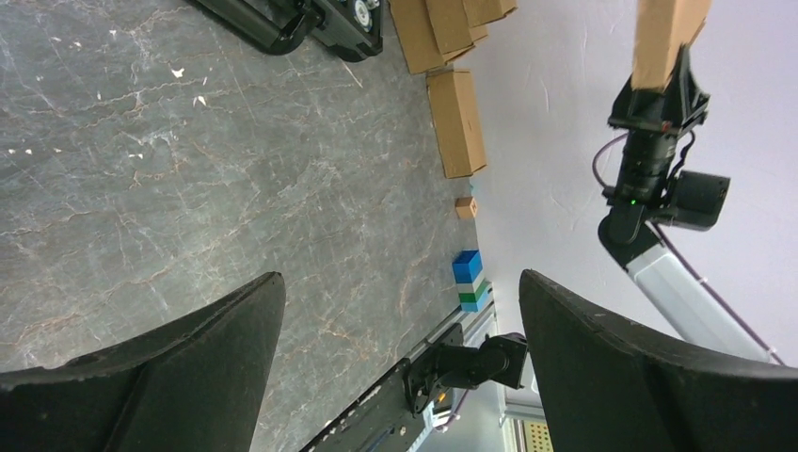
With the gripper as reference, the brown corrugated-cardboard box at [672, 19] sits to the right.
The along-axis distance from the fingertips to the brown corrugated-cardboard box at [672, 19] works out to 11.7 inches.
